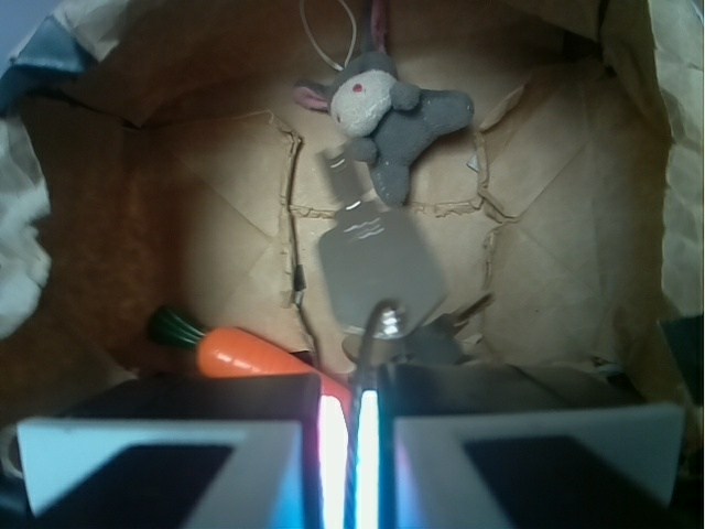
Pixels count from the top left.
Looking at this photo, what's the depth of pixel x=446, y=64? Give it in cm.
17.3 cm
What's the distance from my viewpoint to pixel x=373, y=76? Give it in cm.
15.1 cm
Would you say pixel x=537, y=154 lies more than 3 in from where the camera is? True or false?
True
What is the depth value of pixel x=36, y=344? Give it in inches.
5.2 in
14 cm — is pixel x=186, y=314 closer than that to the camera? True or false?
False
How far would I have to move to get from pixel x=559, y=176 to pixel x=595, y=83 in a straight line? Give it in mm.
44 mm
